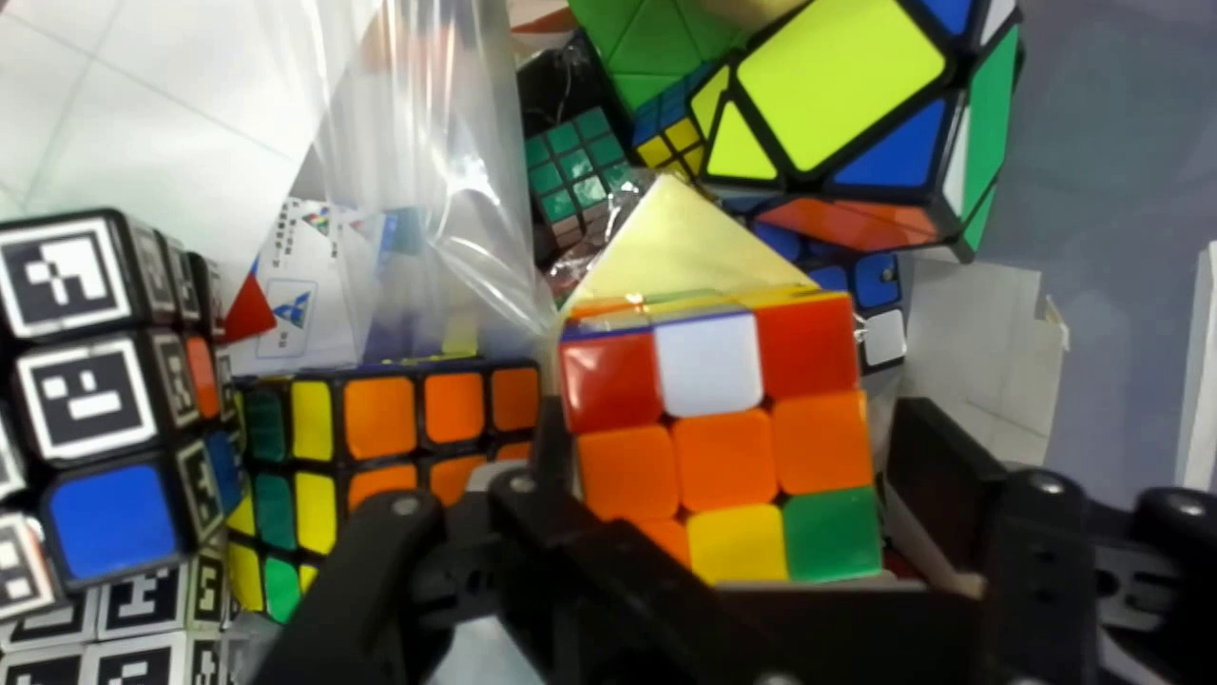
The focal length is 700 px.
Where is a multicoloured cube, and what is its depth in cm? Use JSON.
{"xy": [725, 457], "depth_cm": 12.7}
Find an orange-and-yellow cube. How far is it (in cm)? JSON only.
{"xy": [381, 418], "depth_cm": 13.4}
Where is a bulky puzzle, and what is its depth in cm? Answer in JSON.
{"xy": [847, 96], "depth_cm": 15.3}
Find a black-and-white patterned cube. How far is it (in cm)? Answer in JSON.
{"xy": [86, 371], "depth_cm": 10.0}
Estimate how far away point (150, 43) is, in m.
0.14
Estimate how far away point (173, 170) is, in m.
0.14
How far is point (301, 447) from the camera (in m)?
0.14
